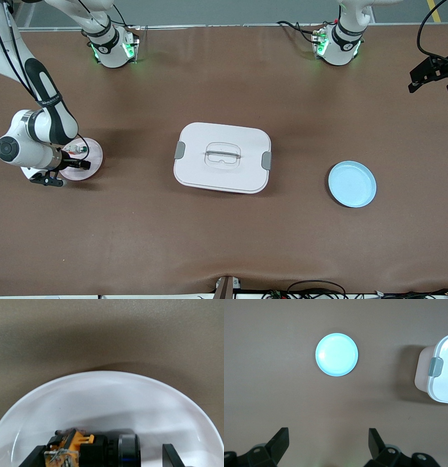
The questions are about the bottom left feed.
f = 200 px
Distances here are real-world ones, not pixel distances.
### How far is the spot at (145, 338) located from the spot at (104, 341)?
Roughly 0.030 metres

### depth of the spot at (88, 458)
Roughly 0.136 metres

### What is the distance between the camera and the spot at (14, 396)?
Roughly 0.154 metres

